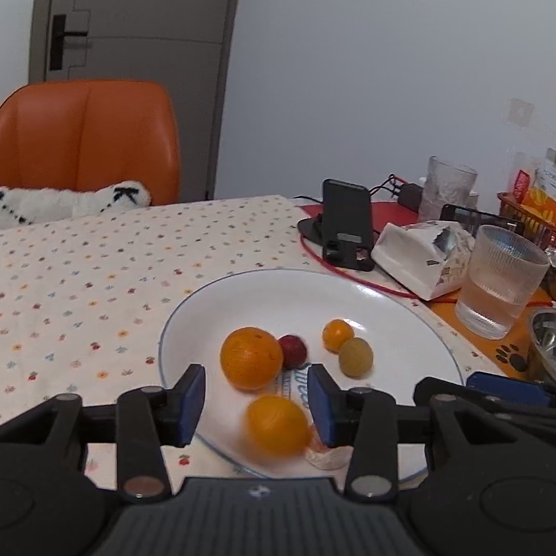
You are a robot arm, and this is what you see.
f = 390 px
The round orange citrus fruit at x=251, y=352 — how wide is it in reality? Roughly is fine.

My estimate is 40 millimetres.

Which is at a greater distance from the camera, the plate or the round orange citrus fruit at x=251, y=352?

The plate, I'd say.

